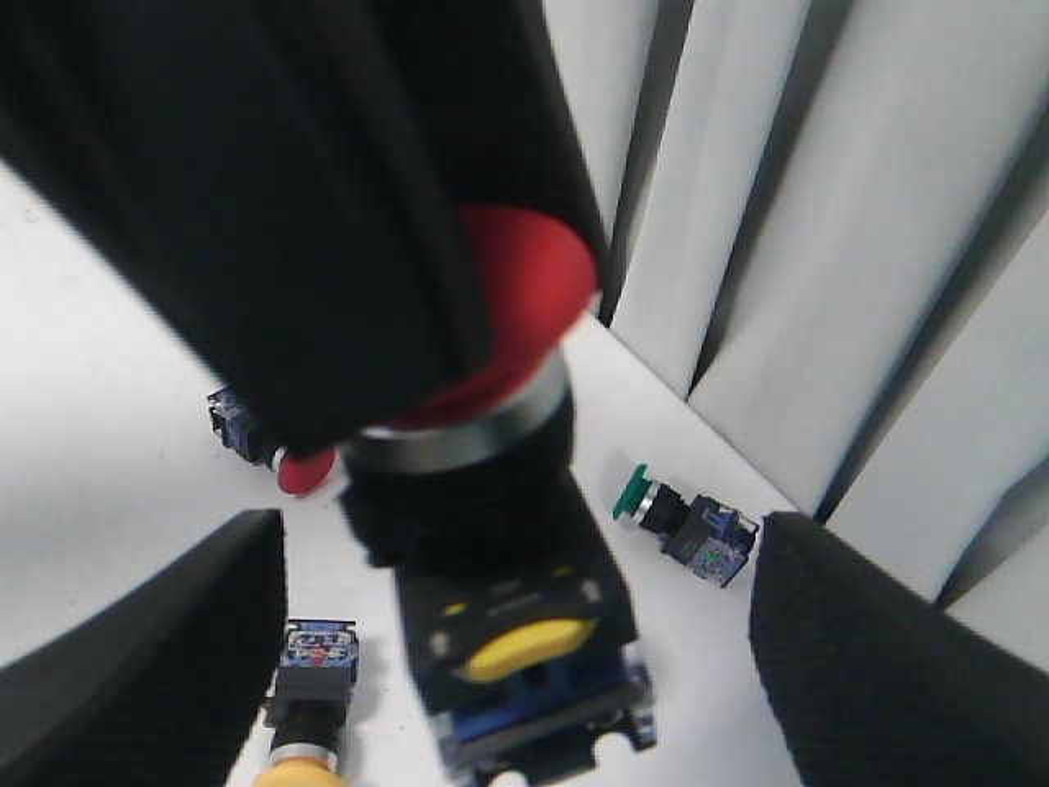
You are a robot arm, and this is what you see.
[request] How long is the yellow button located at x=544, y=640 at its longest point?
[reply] It's 0.022 meters long.
